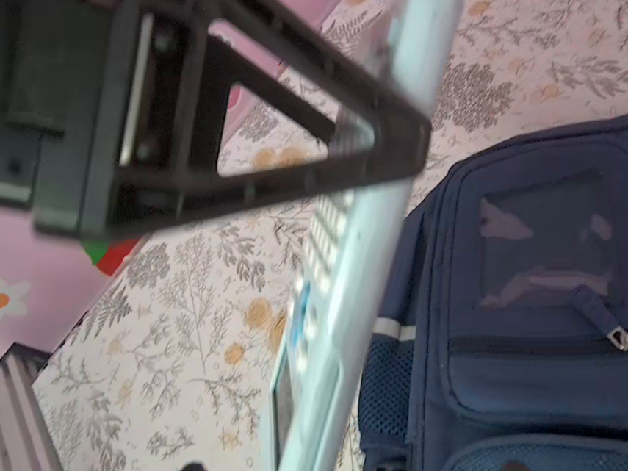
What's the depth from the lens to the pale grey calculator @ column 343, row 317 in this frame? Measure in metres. 0.137 m
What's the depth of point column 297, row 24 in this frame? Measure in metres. 0.110 m
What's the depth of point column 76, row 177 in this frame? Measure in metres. 0.099 m
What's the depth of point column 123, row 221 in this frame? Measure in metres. 0.102 m
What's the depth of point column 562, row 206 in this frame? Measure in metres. 0.298 m
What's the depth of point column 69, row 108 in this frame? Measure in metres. 0.101 m
